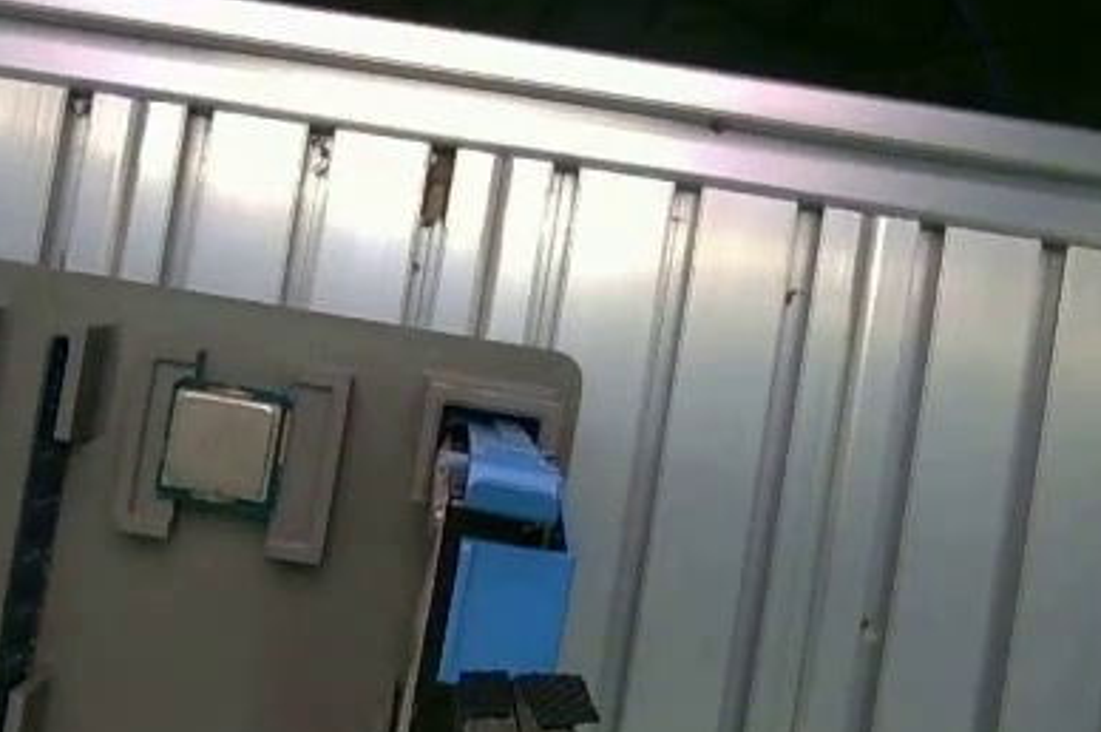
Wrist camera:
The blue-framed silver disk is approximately 0.04 m in width.
